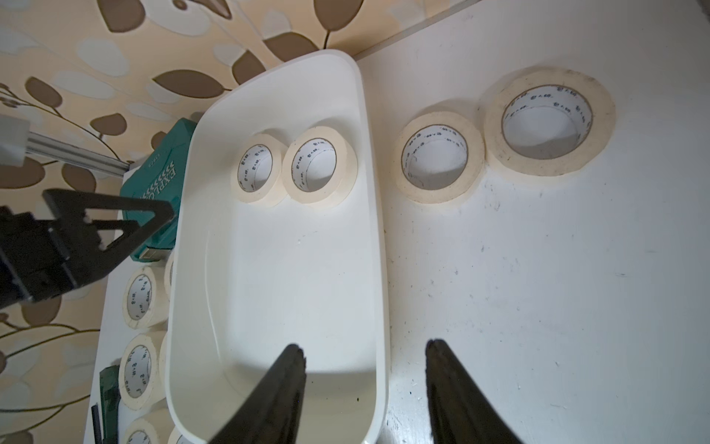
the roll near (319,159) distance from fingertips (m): 0.356
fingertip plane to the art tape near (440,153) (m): 0.279
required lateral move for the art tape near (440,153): right
